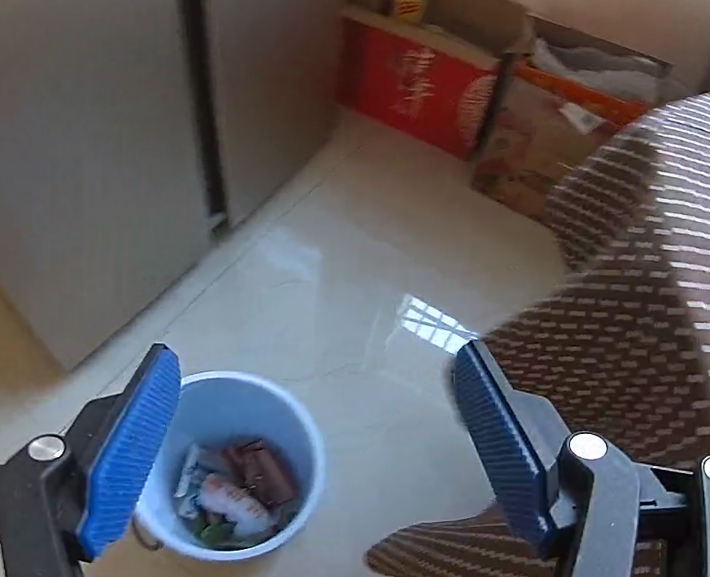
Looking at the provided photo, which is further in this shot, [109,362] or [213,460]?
[109,362]

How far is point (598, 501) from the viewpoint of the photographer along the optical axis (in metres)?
0.068

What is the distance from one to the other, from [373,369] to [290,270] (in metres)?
0.273

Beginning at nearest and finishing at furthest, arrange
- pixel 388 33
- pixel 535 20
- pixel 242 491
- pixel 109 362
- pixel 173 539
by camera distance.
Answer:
pixel 173 539 → pixel 242 491 → pixel 109 362 → pixel 535 20 → pixel 388 33

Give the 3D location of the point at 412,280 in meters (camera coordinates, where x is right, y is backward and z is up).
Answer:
(0.120, -1.042, 0.015)

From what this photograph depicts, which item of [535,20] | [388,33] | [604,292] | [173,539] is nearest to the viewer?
[604,292]

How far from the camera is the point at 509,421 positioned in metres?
0.096

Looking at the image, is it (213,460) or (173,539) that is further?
(213,460)

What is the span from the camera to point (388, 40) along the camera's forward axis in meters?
1.123

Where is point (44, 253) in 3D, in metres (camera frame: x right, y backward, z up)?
(-0.437, -0.601, 0.039)

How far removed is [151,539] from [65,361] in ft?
1.124

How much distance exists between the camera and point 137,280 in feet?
2.711

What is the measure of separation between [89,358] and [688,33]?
4.976 feet

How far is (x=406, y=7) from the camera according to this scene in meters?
1.067

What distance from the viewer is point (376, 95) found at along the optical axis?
1.276 m

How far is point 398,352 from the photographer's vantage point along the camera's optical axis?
36.97 inches

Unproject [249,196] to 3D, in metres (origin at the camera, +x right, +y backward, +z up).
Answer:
(-0.222, -1.019, 0.194)

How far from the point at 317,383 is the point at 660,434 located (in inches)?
28.70

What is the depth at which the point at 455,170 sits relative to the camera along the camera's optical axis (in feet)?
4.152

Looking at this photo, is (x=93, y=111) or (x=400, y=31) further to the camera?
(x=400, y=31)

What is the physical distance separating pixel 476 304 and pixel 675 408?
33.19 inches

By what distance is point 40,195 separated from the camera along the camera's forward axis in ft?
1.776

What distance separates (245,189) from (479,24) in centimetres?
77.9
